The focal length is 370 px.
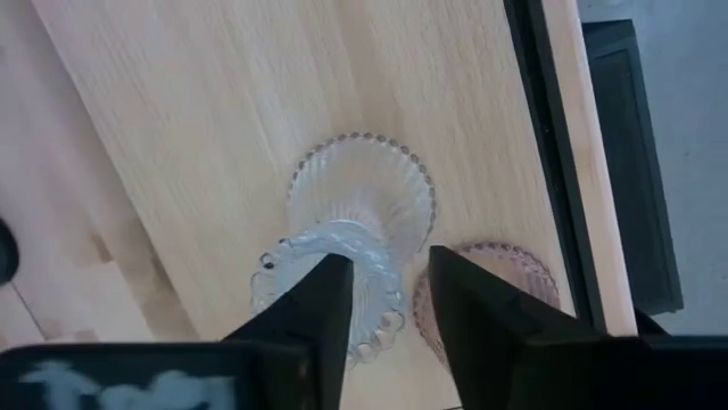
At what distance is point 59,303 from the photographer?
264mm

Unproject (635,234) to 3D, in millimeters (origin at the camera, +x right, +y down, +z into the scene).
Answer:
(414, 45, 551)

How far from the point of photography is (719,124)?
968 millimetres

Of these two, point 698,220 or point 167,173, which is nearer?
point 167,173

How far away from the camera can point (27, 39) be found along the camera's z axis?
21.5cm

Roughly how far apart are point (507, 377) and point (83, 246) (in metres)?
0.283

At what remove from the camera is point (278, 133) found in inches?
6.78

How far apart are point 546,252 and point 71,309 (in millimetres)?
314

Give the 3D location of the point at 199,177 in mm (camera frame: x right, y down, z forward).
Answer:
(-79, -13, 181)

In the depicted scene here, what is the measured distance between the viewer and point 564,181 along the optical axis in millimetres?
186

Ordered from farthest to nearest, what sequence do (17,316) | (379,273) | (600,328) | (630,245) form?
(630,245)
(17,316)
(600,328)
(379,273)

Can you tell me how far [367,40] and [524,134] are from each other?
7.9cm

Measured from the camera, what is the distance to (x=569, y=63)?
17.7 centimetres

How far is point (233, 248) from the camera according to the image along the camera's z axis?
189 millimetres

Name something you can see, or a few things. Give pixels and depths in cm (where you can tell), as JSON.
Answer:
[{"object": "clear holder", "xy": [358, 222]}, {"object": "pink holder", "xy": [519, 272], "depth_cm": 16.7}]

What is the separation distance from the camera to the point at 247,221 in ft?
0.607

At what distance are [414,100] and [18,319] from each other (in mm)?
325
